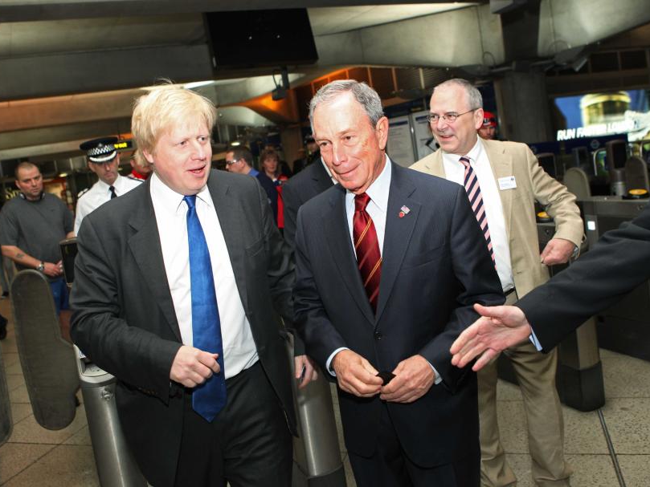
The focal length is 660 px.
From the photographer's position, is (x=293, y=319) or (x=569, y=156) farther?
(x=569, y=156)

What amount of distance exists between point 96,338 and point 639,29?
68.5 feet

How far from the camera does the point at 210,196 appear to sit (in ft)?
6.98

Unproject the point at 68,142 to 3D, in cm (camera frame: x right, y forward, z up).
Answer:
(-881, 2260, 348)

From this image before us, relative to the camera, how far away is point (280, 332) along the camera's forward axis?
2257mm

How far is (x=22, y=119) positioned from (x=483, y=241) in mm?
15497

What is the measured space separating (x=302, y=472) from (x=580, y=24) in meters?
9.95

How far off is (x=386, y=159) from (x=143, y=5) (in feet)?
18.0

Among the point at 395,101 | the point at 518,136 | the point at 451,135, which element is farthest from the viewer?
the point at 395,101

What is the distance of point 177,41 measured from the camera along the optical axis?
10831 millimetres

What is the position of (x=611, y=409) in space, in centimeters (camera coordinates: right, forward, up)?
(167, 389, -97)

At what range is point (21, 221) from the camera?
5.73 m

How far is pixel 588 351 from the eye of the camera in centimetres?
396

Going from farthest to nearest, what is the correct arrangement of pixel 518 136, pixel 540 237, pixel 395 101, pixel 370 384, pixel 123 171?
pixel 123 171, pixel 395 101, pixel 518 136, pixel 540 237, pixel 370 384

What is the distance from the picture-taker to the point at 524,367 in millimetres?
2895

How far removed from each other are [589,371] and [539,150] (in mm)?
8619

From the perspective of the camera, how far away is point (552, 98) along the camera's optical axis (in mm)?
17388

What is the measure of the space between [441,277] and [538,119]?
1117cm

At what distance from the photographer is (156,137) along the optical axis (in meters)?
1.99

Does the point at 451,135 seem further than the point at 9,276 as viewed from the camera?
No

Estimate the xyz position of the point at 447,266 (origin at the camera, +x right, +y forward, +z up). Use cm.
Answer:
(35, 192, -7)

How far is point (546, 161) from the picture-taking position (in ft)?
25.5
